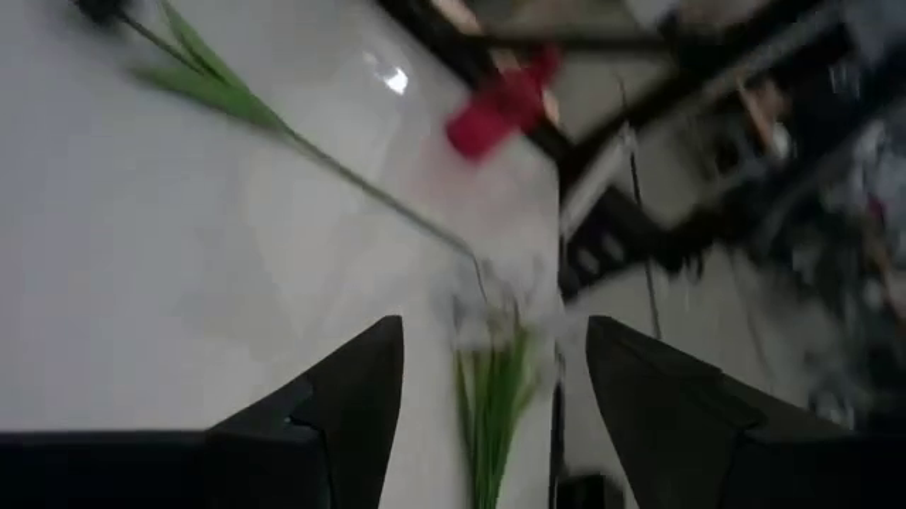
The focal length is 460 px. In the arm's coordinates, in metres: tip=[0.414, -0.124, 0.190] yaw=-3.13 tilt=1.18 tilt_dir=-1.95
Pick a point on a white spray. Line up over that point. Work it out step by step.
White spray: pixel (487, 352)
Where the gripper would land: (213, 479)
Offset right in the picture ~ 0.161 m
Offset up in the picture ~ 0.112 m
Picture right, in the arm's axes = (cos(yaw), sin(yaw)) = (cos(-3.13), sin(-3.13)) = (-1.000, -0.012)
Picture up, in the arm's axes = (-sin(yaw), cos(yaw)) = (0.012, -1.000)
Move = offset right * picture right + offset up * picture up = 0.161 * (-1.000, -0.012) + 0.112 * (0.012, -1.000) = (-0.160, -0.114) m
New position = tip + move = (0.414, -0.124) + (-0.160, -0.114) = (0.254, -0.238) m
Length of the move = sqrt((-0.160)**2 + (-0.114)**2) = 0.196 m
Lined up already (within 0.02 m)? 0.196 >= 0.02, so no
